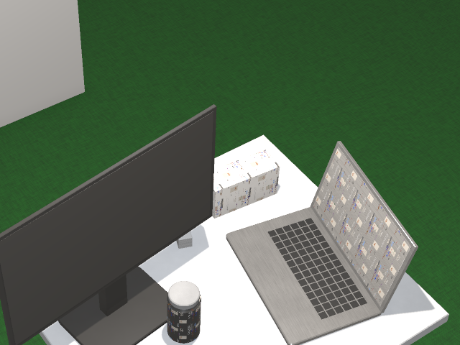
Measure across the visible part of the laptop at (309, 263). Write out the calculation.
Physical span ~ 33.8 cm
Endpoints: (261, 299), (388, 206)
Span in pixels = sqrt((388 - 261)**2 + (299 - 206)**2) = 157 px
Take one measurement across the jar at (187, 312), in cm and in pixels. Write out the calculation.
Physical span ~ 6.7 cm
Endpoints: (167, 312), (200, 312)
Span in pixels = 200 - 167 = 33 px
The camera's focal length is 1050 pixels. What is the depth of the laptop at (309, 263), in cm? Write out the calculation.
Distance from the camera = focal length * physical span / span in pixels = 1050 * 33.8 / 157 = 226.1 cm
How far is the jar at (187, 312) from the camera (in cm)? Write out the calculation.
Distance from the camera = focal length * physical span / span in pixels = 1050 * 6.7 / 33 = 213.2 cm
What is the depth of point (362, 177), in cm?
224.4
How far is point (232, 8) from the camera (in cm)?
419.5
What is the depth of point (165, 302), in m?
2.232
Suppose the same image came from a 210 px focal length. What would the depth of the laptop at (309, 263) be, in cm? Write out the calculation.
Distance from the camera = focal length * physical span / span in pixels = 210 * 33.8 / 157 = 45.2 cm
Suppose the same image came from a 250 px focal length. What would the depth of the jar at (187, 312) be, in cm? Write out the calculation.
Distance from the camera = focal length * physical span / span in pixels = 250 * 6.7 / 33 = 50.8 cm
